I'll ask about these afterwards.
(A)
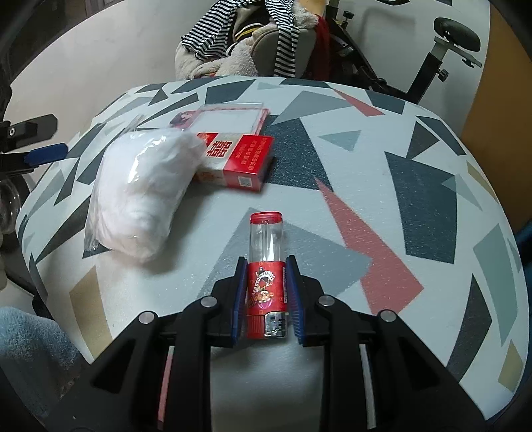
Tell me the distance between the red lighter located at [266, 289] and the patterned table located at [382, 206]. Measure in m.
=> about 0.130 m
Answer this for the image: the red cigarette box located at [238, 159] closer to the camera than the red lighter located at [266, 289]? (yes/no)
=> no
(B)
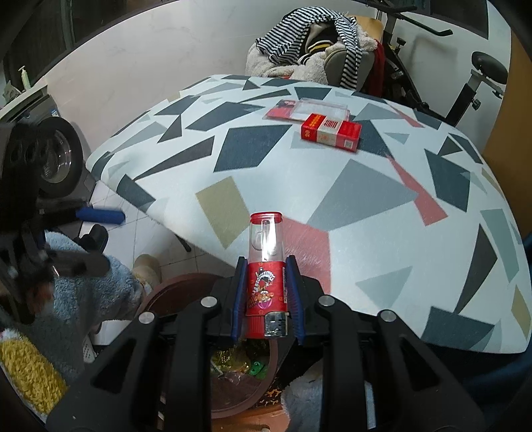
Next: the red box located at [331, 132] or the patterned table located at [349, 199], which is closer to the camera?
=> the patterned table
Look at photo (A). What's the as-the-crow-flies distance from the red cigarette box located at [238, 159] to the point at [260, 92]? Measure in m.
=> about 0.239 m
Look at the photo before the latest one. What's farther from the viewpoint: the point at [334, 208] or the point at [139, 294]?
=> the point at [334, 208]
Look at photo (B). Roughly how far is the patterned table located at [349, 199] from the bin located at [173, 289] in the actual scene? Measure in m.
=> about 0.325 m
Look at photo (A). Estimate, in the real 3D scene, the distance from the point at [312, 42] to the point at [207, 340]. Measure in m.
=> about 0.879 m
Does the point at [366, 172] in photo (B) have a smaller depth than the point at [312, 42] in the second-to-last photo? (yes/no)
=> yes
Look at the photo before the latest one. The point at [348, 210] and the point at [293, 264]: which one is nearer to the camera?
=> the point at [293, 264]
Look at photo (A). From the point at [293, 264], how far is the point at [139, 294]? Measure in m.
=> about 0.122 m
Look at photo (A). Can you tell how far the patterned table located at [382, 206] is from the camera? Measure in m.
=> about 0.166 m
